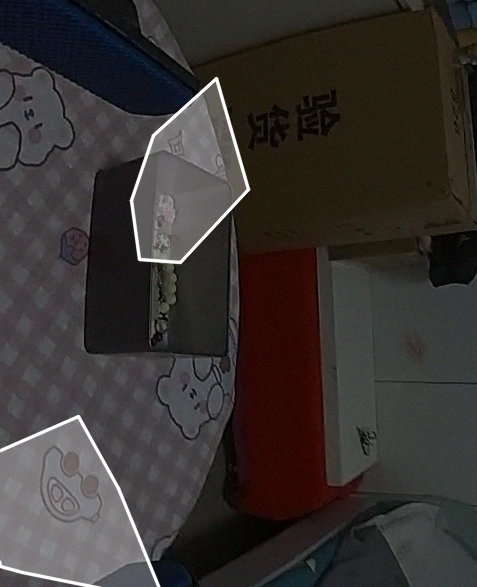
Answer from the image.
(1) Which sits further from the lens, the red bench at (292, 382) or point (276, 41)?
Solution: red bench at (292, 382)
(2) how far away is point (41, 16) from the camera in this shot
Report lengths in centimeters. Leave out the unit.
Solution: 8
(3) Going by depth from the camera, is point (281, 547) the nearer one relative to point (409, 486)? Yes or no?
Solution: Yes
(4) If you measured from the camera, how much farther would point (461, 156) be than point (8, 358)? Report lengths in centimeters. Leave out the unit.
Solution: 73
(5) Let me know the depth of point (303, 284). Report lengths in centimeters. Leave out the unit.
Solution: 150
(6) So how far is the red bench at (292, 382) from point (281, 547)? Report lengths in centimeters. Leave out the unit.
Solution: 45
